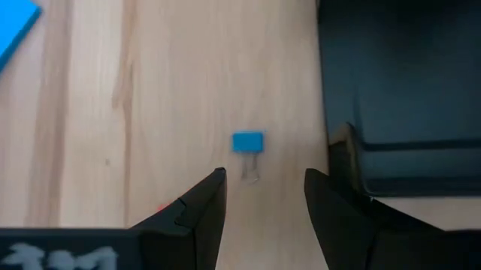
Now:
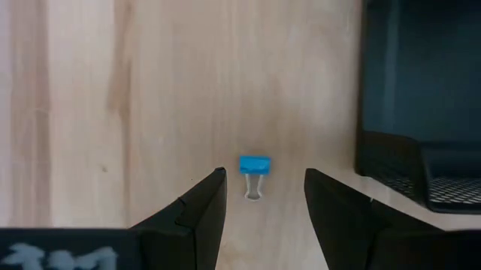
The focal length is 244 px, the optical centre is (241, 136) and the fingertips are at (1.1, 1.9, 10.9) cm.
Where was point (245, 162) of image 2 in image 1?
[239, 140]
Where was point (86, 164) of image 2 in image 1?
[92, 159]
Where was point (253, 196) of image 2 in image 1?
[251, 178]
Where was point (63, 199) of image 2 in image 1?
[71, 195]
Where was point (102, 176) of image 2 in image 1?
[105, 169]
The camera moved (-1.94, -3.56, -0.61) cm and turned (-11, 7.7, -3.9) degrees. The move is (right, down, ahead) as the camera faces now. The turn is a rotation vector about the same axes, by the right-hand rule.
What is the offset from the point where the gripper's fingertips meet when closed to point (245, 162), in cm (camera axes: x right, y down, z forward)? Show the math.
Match in image 1: (239, 140)
Lens distortion: small
Without the rotation = (239, 140) rotated by (11, -7.7, 3.9) degrees = (207, 91)
Parallax in y = 91 - 162 = -71 px
Pixels from centre = 91 - 136 = -45 px
Depth = (focal length · move down - pixels from centre · move ahead) / parallax = (244 · (-3.56) - (-45) · (-0.61)) / (-71) = (-868.64 - 27.45) / (-71) = -896.09 / (-71) = 12.6 cm
Right of the camera = (x - centre x) · depth / focal length = (245 - 241) · 12.6 / 244 = 0.2 cm
Down from the camera = (y - centre y) · depth / focal length = (162 - 136) · 12.6 / 244 = 1.3 cm
From the fingertips = (right, down, depth) - fingertips = (0.2, 1.3, 12.6) - (1.1, 1.9, 10.9) = (-0.9, -0.6, 1.7) cm
Between the fingers? no
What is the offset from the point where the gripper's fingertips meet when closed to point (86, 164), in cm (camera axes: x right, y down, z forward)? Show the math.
Match in image 1: (92, 159)
Lens distortion: small
Without the rotation = (92, 159) rotated by (11, -7.7, 3.9) degrees = (42, 99)
Parallax in y = 99 - 164 = -65 px
Pixels from centre = 99 - 136 = -37 px
Depth = (focal length · move down - pixels from centre · move ahead) / parallax = (244 · (-3.56) - (-37) · (-0.61)) / (-65) = (-868.64 - 22.57) / (-65) = -891.21 / (-65) = 13.7 cm
Right of the camera = (x - centre x) · depth / focal length = (86 - 241) · 13.7 / 244 = -8.7 cm
Down from the camera = (y - centre y) · depth / focal length = (164 - 136) · 13.7 / 244 = 1.6 cm
From the fingertips = (right, down, depth) - fingertips = (-8.7, 1.6, 13.7) - (1.1, 1.9, 10.9) = (-9.8, -0.3, 2.8) cm
Between the fingers? no
